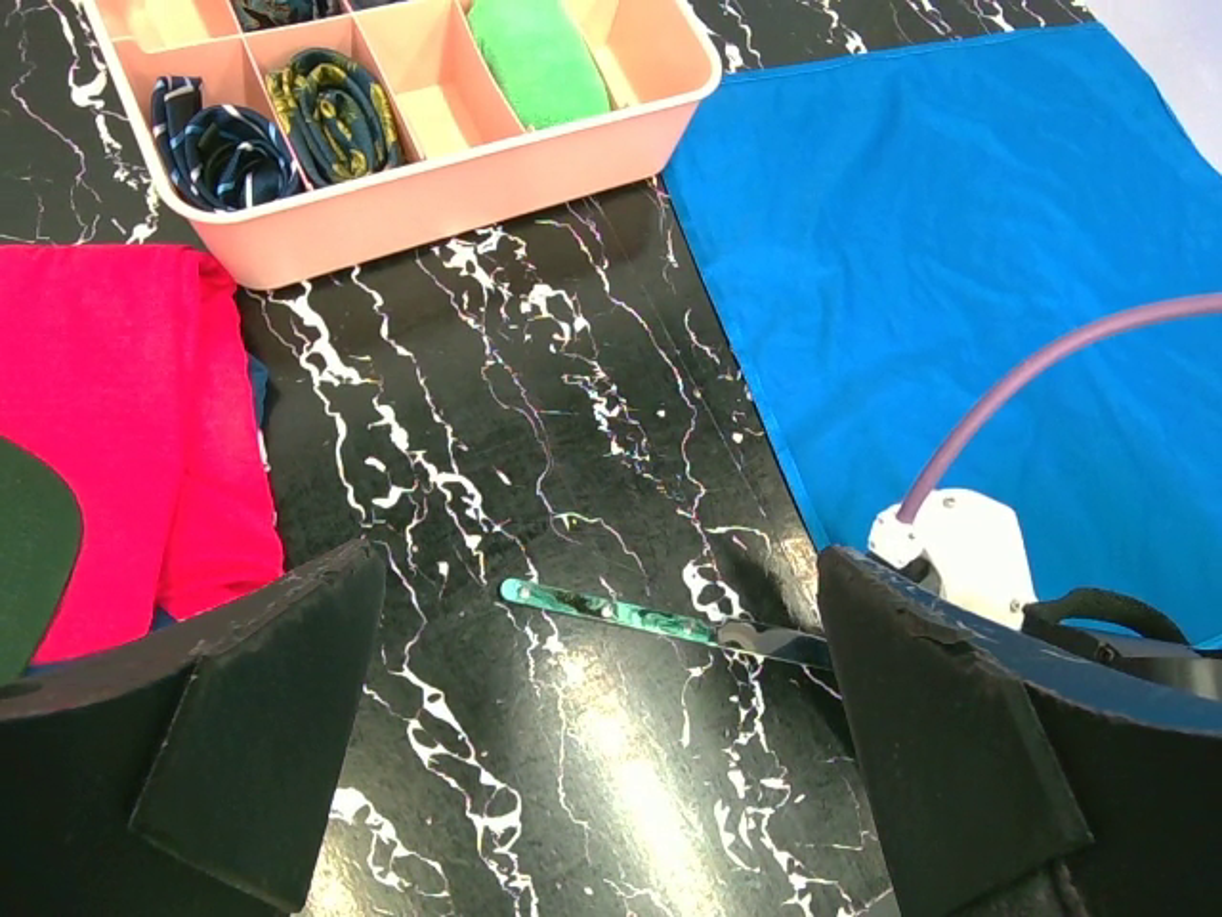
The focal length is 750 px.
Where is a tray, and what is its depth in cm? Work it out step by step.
Position in the image: (482, 170)
Endpoints: (138, 144), (676, 144)
Apparent size = 676 − 138 = 538 px
True size ≈ 28.9 cm
Distance = focal length × true size ÷ apparent size = 750 × 28.9 ÷ 538 = 40.3 cm
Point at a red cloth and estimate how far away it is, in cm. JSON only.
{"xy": [125, 383], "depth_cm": 35.5}
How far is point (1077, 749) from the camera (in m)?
0.070
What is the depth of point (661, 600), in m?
0.413
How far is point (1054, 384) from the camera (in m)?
0.511
